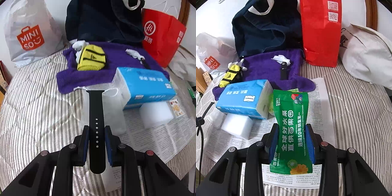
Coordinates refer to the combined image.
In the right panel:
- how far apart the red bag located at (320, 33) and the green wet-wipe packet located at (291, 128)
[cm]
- Looks like 26.0 cm.
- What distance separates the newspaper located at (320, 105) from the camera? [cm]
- About 21.1 cm from the camera.
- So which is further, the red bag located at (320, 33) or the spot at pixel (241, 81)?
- The more distant is the spot at pixel (241, 81).
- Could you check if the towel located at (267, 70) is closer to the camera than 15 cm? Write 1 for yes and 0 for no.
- 0
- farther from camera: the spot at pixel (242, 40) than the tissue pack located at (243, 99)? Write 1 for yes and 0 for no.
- 1
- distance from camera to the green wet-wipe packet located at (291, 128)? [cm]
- Estimated at 11.5 cm.
